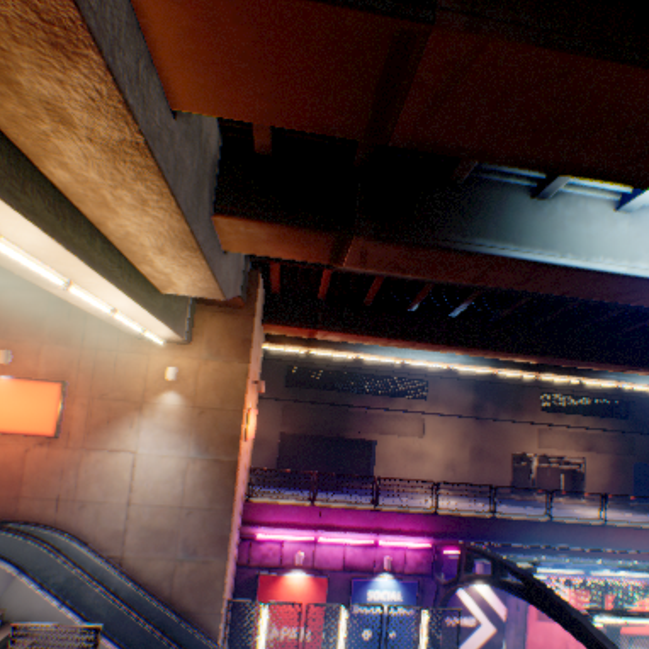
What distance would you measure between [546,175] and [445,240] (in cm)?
223

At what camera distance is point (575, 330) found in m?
21.7

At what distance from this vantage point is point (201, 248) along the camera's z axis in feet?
29.9

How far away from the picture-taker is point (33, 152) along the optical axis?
20.5 ft

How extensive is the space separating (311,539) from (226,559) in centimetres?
489

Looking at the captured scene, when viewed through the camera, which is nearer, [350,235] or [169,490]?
[350,235]

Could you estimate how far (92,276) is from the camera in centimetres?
901

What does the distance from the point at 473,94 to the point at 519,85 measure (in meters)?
0.46

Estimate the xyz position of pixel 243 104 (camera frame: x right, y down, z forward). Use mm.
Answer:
(-854, -2397, 6364)

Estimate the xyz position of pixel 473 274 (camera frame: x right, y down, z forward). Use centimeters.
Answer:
(323, -103, 1155)

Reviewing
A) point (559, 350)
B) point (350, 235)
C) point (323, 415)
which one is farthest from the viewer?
point (323, 415)

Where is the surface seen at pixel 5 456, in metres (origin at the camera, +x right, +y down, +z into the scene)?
(-9.07, 3.88, 16.29)

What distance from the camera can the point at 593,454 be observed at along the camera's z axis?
4257 cm

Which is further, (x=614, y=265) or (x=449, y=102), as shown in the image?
(x=614, y=265)

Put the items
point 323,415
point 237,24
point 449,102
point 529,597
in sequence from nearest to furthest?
point 237,24 < point 449,102 < point 529,597 < point 323,415

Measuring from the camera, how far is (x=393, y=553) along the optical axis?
2046 centimetres

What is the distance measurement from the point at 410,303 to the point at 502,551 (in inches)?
379

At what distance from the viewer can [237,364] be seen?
17.2 metres

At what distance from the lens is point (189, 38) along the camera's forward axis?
541 centimetres

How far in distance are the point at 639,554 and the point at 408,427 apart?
2441 centimetres

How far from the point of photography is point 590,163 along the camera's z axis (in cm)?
655

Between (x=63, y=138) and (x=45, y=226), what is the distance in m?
1.47

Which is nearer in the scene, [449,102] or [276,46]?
[276,46]
